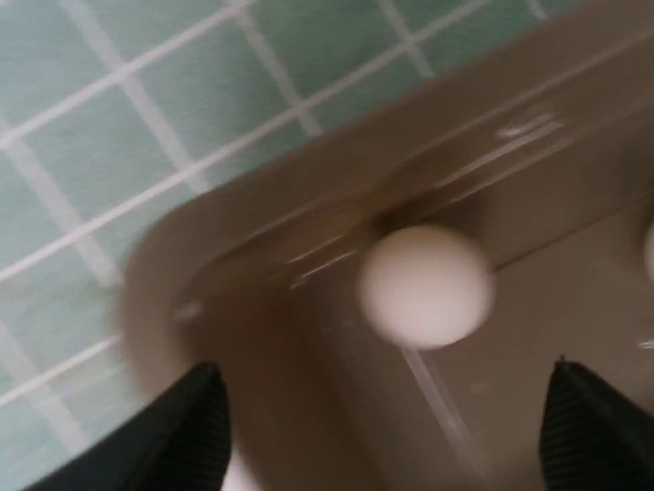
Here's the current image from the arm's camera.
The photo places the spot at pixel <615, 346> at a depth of 24 cm.
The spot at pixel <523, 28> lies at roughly 23 cm from the camera.
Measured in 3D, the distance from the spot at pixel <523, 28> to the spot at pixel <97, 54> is 16 cm.
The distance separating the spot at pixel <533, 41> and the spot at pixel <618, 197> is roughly 12 cm.
